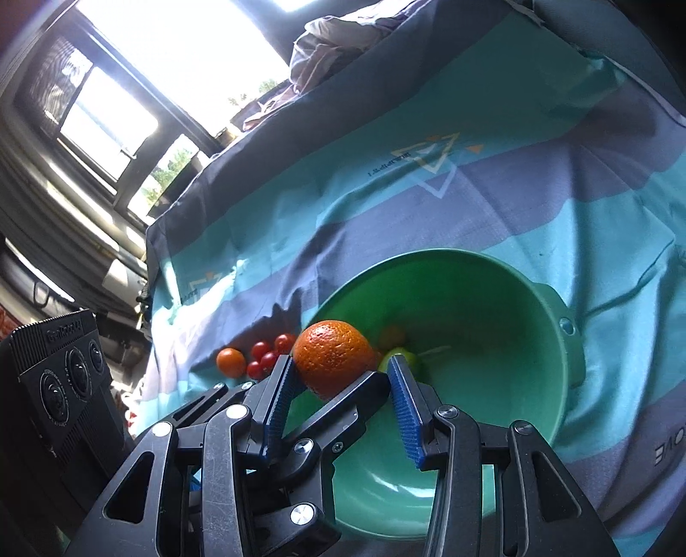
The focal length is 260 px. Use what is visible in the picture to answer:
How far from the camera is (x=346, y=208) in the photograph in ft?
1.354

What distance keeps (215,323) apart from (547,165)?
0.630 meters

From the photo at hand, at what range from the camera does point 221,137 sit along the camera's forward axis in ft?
3.426

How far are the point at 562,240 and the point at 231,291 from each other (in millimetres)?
552

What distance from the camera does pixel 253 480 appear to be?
0.217ft

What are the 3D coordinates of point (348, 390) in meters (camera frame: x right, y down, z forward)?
(0.002, 0.038, 0.099)

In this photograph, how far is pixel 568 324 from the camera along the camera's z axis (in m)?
0.107

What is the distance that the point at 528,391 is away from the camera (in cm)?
14.6

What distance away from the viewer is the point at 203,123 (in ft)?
3.073

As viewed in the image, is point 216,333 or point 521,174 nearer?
point 521,174

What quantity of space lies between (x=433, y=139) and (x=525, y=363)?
1.385 ft

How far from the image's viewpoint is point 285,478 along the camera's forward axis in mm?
65

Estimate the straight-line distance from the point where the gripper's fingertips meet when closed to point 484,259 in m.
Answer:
0.117

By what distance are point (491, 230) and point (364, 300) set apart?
6.57 inches

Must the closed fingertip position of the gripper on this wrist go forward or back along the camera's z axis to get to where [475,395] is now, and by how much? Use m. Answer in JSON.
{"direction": "forward", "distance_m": 0.052}

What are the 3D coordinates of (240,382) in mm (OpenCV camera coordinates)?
(-151, 132, 357)

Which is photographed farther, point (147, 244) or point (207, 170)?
point (147, 244)

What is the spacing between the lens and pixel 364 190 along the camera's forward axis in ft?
1.346

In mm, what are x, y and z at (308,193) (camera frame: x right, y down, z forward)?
(-71, -208, 516)

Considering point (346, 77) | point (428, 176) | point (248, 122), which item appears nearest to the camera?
point (428, 176)

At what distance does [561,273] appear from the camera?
182mm

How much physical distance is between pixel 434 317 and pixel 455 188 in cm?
20.2

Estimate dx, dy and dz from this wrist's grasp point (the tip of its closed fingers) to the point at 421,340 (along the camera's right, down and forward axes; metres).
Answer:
(0.072, 0.006, 0.105)

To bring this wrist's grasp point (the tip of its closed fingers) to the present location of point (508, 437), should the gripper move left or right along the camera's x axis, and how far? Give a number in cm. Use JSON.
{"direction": "right", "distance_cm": 5.2}

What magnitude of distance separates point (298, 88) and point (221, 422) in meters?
0.651

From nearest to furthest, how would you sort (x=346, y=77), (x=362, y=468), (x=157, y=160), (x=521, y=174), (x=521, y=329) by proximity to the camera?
(x=521, y=329) → (x=362, y=468) → (x=521, y=174) → (x=346, y=77) → (x=157, y=160)
